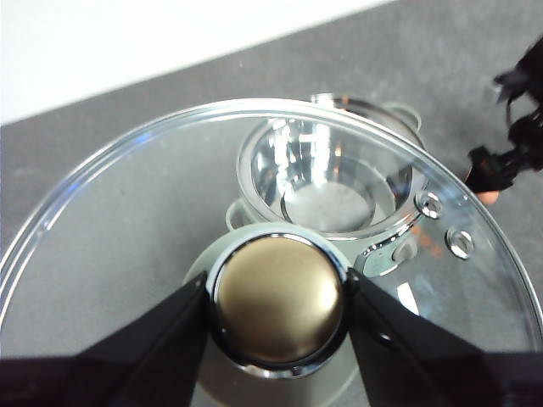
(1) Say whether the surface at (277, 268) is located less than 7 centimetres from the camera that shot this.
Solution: no
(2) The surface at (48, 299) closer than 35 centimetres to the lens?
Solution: no
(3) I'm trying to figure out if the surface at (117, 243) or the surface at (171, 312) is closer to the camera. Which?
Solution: the surface at (171, 312)
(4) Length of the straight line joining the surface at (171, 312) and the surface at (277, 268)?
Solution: 3.2 centimetres
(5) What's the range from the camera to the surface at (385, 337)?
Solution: 9.0 centimetres
